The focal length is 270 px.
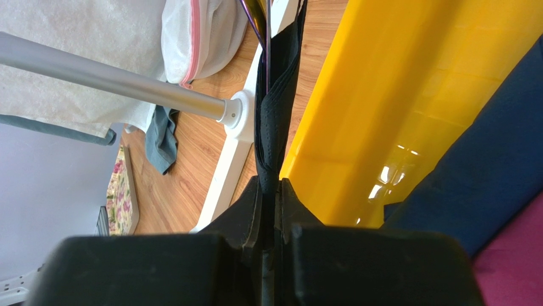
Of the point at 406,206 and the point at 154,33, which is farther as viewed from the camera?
the point at 154,33

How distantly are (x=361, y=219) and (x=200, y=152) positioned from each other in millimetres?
297

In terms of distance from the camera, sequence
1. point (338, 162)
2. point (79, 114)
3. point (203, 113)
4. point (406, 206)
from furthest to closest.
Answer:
1. point (79, 114)
2. point (203, 113)
3. point (338, 162)
4. point (406, 206)

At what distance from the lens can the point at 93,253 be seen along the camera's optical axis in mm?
33

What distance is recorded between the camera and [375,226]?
0.198 m

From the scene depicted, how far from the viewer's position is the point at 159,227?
53.8 cm

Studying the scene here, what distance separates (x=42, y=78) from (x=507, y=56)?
0.583 meters

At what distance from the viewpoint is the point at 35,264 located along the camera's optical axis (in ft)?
3.376

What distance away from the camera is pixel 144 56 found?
477mm

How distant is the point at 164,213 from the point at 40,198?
706 millimetres

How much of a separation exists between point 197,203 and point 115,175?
0.597m

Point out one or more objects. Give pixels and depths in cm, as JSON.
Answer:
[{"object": "folded black paper napkin", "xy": [275, 108], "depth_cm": 11.3}]

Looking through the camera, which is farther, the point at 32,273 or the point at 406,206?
the point at 32,273

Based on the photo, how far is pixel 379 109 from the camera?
197 millimetres

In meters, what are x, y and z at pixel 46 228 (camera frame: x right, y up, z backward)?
(-0.800, -0.276, -0.979)

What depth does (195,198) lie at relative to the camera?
1.413 ft

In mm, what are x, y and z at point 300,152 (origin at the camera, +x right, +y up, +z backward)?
(21, 0, -182)

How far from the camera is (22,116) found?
0.476 m
